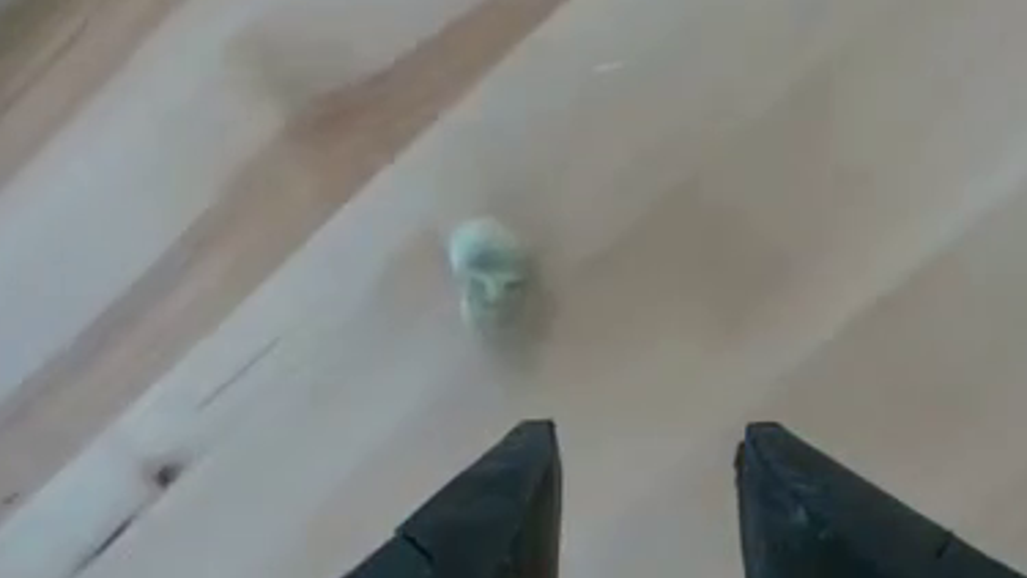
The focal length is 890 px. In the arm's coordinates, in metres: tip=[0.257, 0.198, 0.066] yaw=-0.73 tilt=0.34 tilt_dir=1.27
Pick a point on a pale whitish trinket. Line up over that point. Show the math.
Pale whitish trinket: at (488, 253)
Where the gripper would land: (679, 392)
Offset right in the image ~ -0.040 m
Offset up in the image ~ 0.028 m
Image right, in the arm's axes = (cos(yaw), sin(yaw)) = (cos(-0.73), sin(-0.73)) = (0.745, -0.667)
Image up, in the arm's axes = (-sin(yaw), cos(yaw)) = (0.667, 0.745)
Move = offset right * image right + offset up * image up = -0.040 * (0.745, -0.667) + 0.028 * (0.667, 0.745) = (-0.011, 0.048) m
Goal = tip + move = (0.257, 0.198) + (-0.011, 0.048) = (0.246, 0.246) m
Distance to move = sqrt((-0.011)**2 + 0.048**2) = 0.049 m
Lined up before the move (within 0.02 m)? 0.049 >= 0.02, so no
